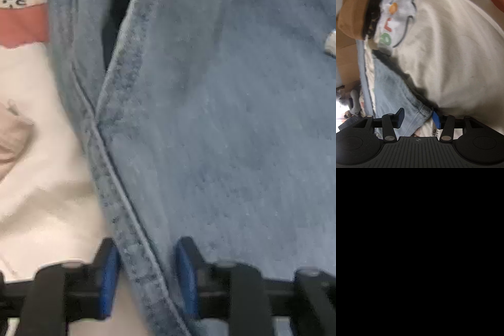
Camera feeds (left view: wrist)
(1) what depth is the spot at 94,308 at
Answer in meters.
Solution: 0.093
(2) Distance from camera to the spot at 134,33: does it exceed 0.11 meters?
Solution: Yes
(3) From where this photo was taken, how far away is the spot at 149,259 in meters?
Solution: 0.124
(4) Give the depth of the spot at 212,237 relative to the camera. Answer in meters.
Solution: 0.147
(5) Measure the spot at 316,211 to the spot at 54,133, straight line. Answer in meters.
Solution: 0.118
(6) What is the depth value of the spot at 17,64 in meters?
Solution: 0.166
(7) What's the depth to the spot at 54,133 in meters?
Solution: 0.156
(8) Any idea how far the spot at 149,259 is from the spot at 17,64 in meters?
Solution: 0.109
